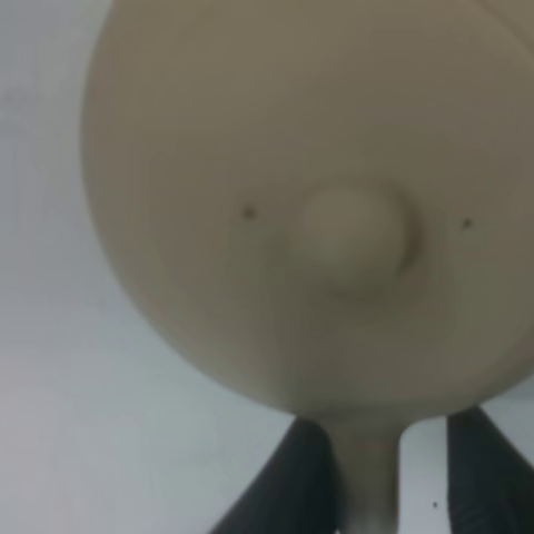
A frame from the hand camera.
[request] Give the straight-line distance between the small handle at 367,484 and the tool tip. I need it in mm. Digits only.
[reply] 12
